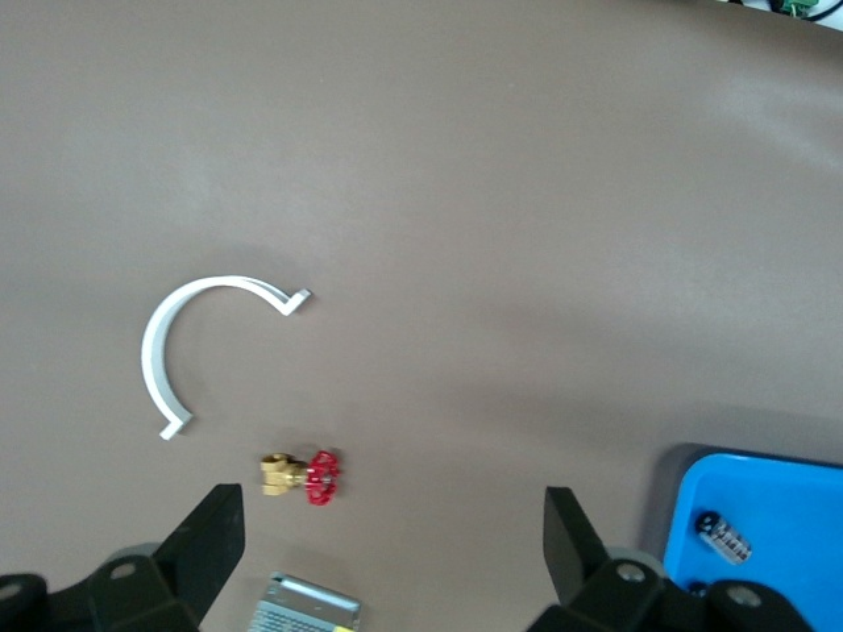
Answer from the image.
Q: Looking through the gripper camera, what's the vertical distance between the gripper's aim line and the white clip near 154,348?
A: 0.8 centimeters up
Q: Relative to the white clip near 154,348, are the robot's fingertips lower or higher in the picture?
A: Lower
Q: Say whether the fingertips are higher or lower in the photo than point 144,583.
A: Higher
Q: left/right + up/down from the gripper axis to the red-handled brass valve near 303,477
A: 11.0 centimeters left, 12.0 centimeters down
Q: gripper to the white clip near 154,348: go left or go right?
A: Left
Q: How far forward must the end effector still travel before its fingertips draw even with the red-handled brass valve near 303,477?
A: 32.6 centimeters
